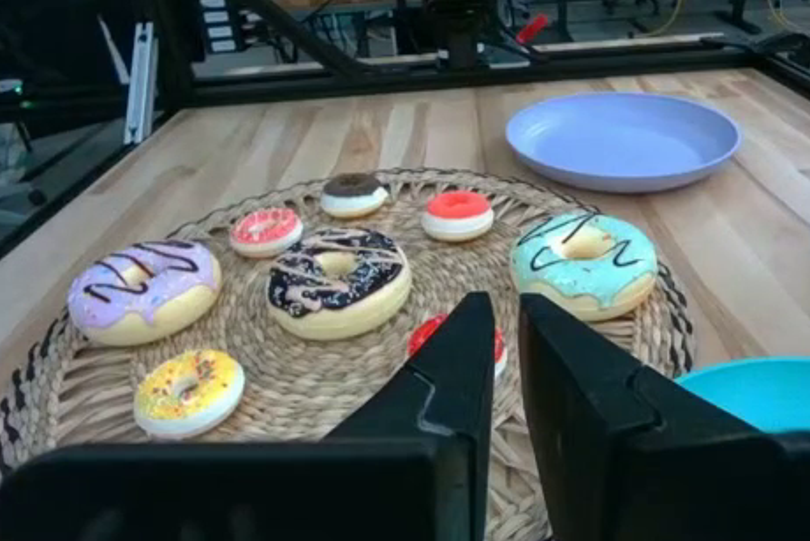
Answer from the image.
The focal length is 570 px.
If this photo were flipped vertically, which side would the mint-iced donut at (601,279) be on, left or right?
right
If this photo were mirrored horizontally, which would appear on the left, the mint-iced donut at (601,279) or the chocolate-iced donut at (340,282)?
the mint-iced donut
